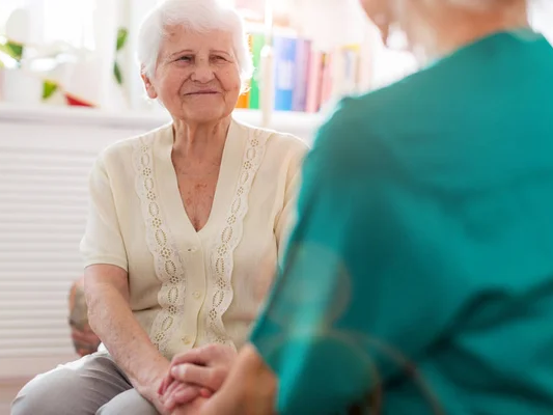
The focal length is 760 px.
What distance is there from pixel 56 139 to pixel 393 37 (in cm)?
174

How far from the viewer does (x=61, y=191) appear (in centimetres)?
235

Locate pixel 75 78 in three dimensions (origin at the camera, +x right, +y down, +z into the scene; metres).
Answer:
(-0.64, -0.41, 2.40)

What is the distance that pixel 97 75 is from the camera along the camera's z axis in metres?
2.42

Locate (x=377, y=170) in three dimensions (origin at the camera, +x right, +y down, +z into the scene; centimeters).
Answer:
(8, -3, 63)

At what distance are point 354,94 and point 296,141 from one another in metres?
1.00

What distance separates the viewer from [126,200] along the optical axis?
5.27 feet

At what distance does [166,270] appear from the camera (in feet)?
5.07

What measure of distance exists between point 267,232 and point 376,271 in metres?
0.91

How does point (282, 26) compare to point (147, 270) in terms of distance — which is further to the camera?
point (282, 26)

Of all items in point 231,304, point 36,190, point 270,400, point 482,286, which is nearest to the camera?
point 482,286

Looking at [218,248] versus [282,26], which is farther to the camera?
[282,26]

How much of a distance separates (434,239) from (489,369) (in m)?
0.13

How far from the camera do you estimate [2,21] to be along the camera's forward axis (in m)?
2.35

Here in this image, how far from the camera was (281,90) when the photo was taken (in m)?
2.63

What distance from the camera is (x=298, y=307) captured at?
0.68 m

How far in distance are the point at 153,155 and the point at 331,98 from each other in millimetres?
1151

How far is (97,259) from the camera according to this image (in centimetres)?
157

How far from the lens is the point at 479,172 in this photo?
25.4 inches

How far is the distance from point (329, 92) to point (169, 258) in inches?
51.3

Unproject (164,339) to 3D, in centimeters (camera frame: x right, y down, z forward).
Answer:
(-22, 26, 151)

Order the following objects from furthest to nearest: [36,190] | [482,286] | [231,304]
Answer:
[36,190] → [231,304] → [482,286]
